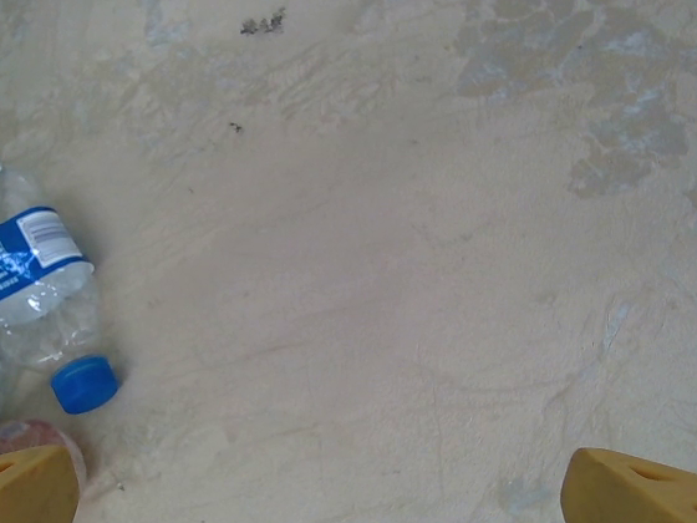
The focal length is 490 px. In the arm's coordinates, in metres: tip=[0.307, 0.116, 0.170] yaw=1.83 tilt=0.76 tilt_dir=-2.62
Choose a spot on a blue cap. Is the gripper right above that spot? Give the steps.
Blue cap: at (85, 384)
Going straight down, the gripper lands at: (398, 442)
Offset right in the image ≈ -0.158 m
Offset up in the image ≈ 0.028 m
Image right, in the arm's axes = (cos(yaw), sin(yaw)) = (cos(1.83), sin(1.83)) = (-0.256, 0.967)
Image up, in the arm's axes = (-sin(yaw), cos(yaw)) = (-0.967, -0.256)
Move = offset right × image right + offset up × image up = -0.158 × (-0.256, 0.967) + 0.028 × (-0.967, -0.256) = (0.013, -0.160) m
Target = tip + move = (0.307, 0.116) + (0.013, -0.160) = (0.320, -0.044) m
Length of the move = √(0.013² + (-0.160)²) = 0.161 m
Lined up (within 0.02 m)? 0.161 ≥ 0.02, so no
